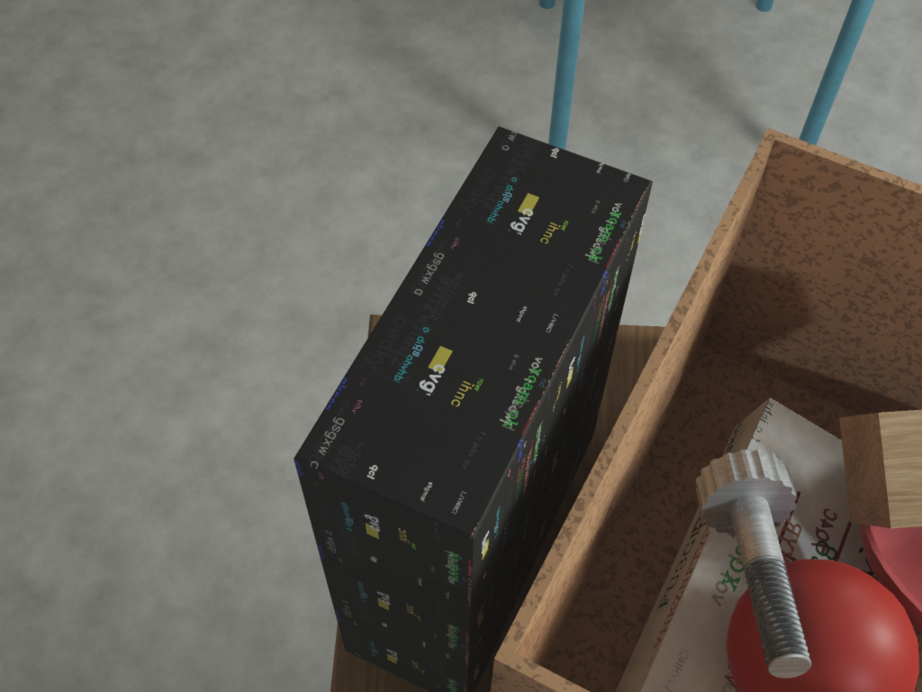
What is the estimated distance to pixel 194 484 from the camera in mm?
1477

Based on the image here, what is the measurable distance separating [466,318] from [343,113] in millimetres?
1500

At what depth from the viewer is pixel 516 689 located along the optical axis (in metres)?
0.377

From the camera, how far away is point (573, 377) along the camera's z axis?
42.2cm

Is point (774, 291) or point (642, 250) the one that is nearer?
point (774, 291)

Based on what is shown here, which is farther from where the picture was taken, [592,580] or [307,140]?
[307,140]

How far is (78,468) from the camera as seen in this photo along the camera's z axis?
4.881 ft

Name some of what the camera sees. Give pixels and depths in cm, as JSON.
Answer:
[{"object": "box", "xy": [472, 410], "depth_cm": 36.8}]

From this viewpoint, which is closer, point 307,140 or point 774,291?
point 774,291

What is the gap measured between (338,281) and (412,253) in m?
0.120

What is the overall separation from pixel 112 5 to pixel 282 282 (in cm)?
68.1

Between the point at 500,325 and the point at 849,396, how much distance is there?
0.933 ft

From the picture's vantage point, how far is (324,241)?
1690 millimetres

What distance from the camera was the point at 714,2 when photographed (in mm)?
1973

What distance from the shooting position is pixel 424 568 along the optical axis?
387 millimetres

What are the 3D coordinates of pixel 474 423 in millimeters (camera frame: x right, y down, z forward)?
(5, 25, 365)

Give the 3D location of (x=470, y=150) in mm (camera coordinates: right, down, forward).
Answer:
(15, -312, 1787)

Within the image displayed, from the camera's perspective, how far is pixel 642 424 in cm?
46.2
